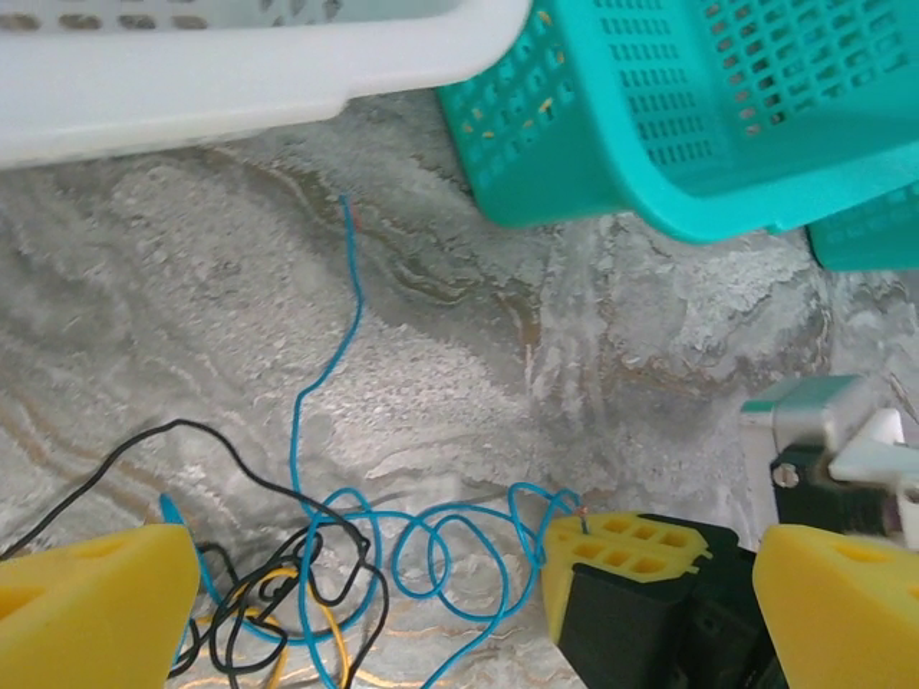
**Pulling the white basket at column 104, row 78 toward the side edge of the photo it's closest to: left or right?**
Left.

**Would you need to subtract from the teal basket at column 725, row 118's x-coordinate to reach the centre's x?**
Yes.

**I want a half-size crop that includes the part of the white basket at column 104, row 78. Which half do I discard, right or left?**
Right.

